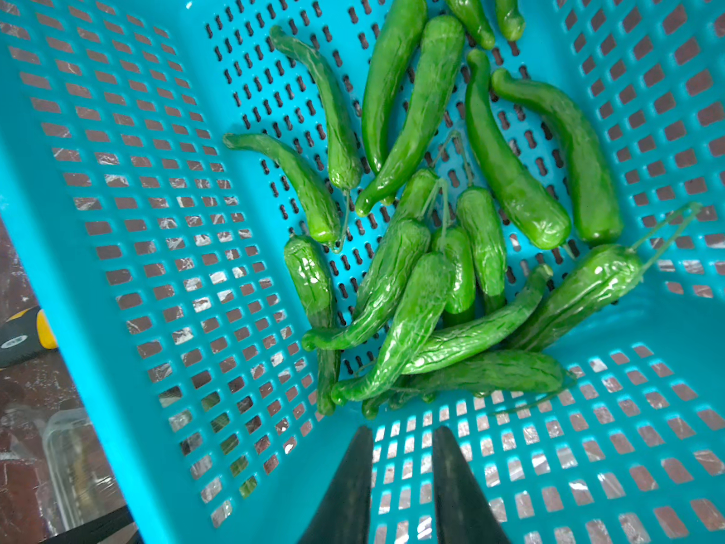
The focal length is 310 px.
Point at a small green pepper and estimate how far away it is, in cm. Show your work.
Position in the image: (539, 216)
Endpoints: (469, 84), (552, 248)
Apparent span = √((552 - 469)² + (248 - 84)²) = 184 px
Actual span ≈ 9.2 cm
Distance from the camera = focal length · actual span / apparent span = 310 · 9.2 / 184 = 15.5 cm
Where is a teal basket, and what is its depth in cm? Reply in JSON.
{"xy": [690, 443], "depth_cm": 11.1}
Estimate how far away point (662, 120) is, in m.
0.12
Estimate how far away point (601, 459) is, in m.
0.12
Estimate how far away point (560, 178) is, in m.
0.17
